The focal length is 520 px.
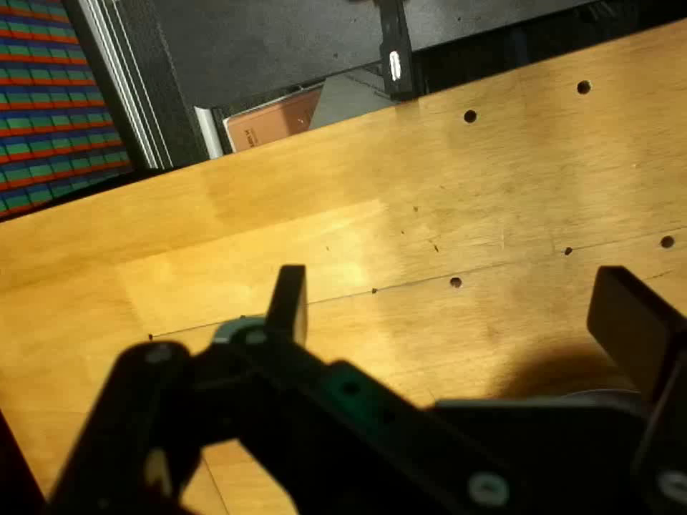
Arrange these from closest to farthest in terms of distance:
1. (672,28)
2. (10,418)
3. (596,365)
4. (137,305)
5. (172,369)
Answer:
(172,369)
(672,28)
(596,365)
(137,305)
(10,418)

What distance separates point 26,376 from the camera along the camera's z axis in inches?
23.16

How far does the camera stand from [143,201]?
1.632ft

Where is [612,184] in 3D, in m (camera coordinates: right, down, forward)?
(0.204, -0.056, 0.393)

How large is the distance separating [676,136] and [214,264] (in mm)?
393

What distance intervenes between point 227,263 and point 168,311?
8.5 centimetres

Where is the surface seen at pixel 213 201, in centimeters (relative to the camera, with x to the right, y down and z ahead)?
(-11.7, -5.1, 47.9)

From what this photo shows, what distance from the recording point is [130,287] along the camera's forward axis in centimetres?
52.4

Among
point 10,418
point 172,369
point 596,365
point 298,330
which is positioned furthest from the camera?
point 10,418

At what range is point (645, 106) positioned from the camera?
37.6 centimetres

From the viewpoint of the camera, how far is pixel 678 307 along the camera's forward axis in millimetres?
403

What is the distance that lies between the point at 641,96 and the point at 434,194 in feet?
0.538

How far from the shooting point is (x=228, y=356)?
0.112m

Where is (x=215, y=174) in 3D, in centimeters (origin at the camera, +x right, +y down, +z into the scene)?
(-11.4, -7.4, 47.2)

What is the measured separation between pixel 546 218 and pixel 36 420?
0.581 m

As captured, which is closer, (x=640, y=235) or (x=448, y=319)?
(x=640, y=235)

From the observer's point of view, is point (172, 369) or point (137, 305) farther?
point (137, 305)

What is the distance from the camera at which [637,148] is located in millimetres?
384

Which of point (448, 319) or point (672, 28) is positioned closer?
point (672, 28)

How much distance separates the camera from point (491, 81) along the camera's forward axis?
397 mm

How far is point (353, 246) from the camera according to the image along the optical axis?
1.494 ft

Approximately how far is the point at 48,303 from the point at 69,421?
0.137 meters

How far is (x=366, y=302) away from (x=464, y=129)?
0.553ft
